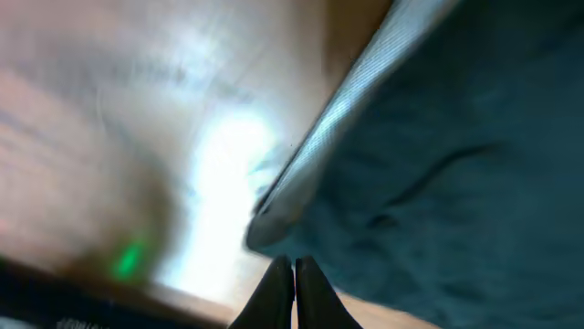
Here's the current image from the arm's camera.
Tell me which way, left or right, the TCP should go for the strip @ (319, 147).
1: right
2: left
1: right
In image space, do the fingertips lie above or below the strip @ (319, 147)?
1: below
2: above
1: below
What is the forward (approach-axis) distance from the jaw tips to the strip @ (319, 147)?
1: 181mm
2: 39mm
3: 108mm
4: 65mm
4: 65mm
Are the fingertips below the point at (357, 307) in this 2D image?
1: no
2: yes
1: no
